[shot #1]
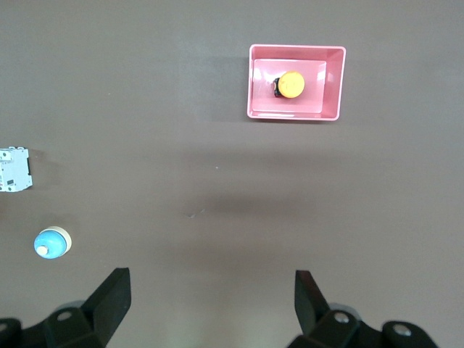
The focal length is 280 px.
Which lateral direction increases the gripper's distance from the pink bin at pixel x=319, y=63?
left

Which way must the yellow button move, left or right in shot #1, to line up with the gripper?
left

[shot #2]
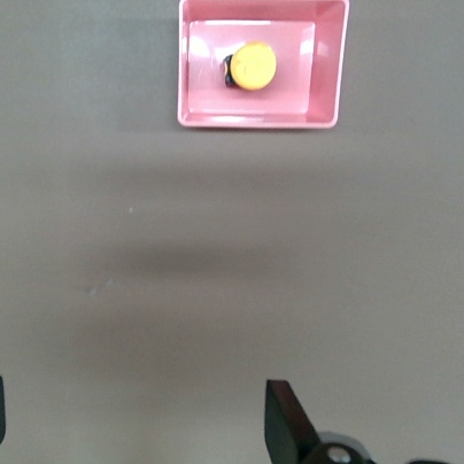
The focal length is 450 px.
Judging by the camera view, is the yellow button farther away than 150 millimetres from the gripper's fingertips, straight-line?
yes

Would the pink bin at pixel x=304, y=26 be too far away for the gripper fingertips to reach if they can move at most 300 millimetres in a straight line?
yes

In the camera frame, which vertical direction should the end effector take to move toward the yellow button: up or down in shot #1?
up

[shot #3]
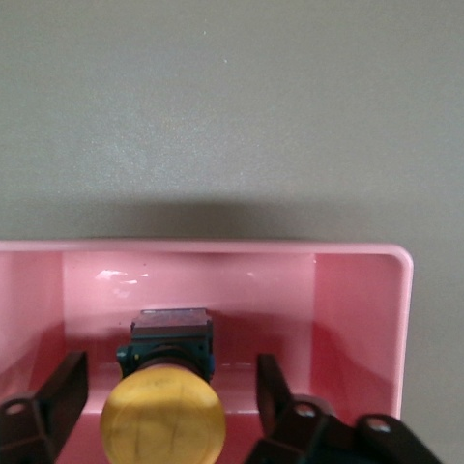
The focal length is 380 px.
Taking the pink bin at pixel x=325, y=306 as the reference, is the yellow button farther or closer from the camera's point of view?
closer

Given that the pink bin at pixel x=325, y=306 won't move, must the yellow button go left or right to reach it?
right

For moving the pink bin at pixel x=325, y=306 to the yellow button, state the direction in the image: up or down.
down

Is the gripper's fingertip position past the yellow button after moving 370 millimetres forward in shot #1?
yes

